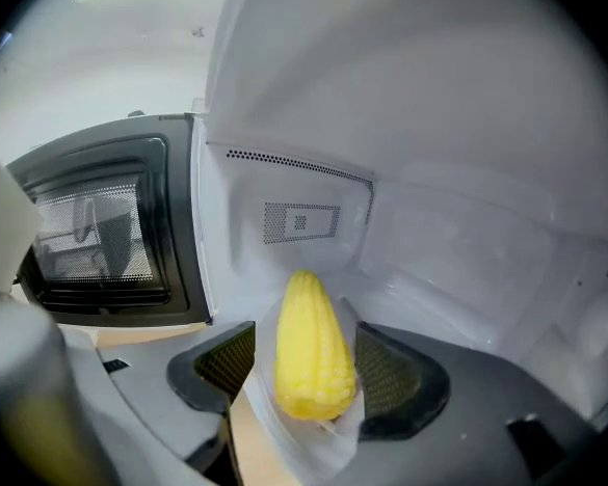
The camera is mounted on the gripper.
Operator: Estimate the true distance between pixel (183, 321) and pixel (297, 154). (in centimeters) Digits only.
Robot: 24.5
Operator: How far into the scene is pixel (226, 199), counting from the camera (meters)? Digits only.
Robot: 0.132
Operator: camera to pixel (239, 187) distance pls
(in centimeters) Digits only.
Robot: 13.8
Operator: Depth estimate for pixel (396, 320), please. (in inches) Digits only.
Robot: 6.9
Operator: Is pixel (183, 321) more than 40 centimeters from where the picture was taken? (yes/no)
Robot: no
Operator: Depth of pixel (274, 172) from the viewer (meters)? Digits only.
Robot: 0.154
